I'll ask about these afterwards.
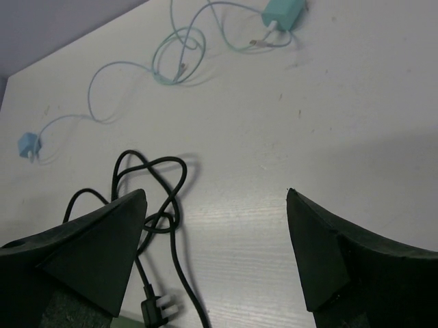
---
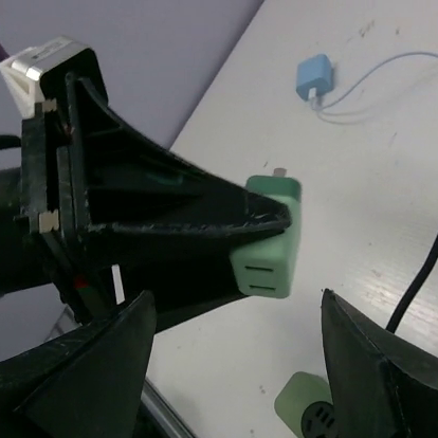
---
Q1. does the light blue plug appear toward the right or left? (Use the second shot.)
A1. Right

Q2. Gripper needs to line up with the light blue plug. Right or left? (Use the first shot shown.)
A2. Right

